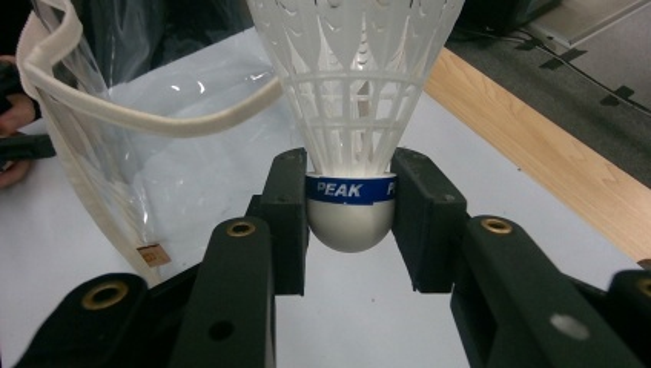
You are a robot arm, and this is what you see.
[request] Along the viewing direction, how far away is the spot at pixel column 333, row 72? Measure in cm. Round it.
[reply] 8 cm
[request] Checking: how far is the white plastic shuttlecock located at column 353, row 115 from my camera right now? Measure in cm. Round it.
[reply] 9 cm
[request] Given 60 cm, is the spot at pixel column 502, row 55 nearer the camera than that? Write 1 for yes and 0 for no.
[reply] 0
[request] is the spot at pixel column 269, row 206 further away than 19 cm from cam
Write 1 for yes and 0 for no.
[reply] 0
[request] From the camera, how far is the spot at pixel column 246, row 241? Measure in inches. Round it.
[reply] 3 in
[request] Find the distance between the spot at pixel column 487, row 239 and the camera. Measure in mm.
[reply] 70 mm
